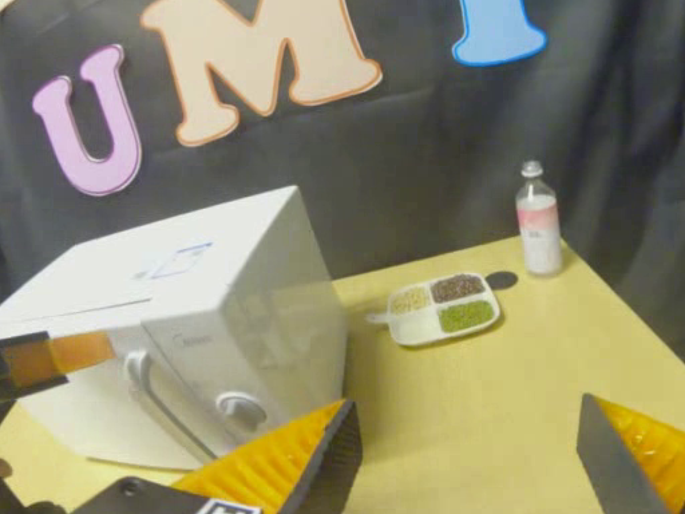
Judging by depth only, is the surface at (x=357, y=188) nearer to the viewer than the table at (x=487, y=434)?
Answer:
No.
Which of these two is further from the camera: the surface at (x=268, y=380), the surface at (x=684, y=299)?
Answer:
surface at (x=684, y=299)
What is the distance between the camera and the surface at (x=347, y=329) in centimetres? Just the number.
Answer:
62.7
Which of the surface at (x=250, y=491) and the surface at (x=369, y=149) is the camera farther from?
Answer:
surface at (x=369, y=149)
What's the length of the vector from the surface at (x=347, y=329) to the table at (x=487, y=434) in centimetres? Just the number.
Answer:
29.8
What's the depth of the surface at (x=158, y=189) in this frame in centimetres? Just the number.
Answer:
74.3
